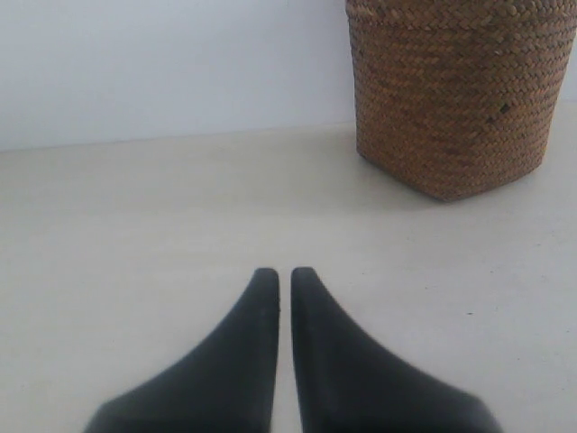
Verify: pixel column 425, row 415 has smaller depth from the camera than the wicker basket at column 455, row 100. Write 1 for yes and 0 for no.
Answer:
1
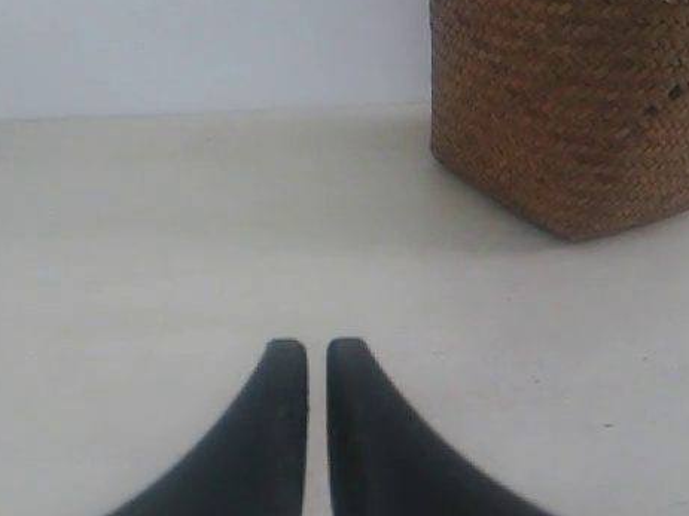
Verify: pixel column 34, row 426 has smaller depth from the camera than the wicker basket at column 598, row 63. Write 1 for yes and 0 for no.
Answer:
1
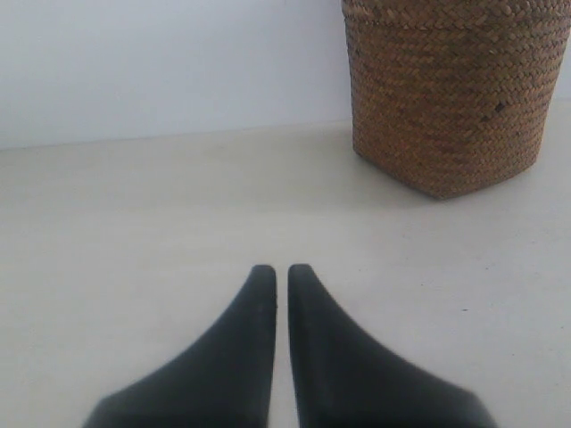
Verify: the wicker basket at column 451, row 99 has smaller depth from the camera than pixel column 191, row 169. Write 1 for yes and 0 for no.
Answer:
1
